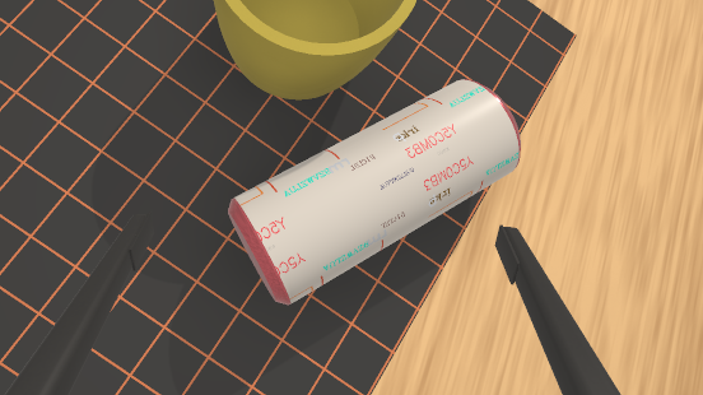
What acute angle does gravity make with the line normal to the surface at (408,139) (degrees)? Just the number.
25

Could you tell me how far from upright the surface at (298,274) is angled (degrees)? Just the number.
53

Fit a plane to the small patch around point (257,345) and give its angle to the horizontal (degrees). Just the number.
0

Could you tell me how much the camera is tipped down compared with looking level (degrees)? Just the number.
75

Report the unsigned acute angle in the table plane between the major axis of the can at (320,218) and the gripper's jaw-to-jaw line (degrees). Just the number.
32

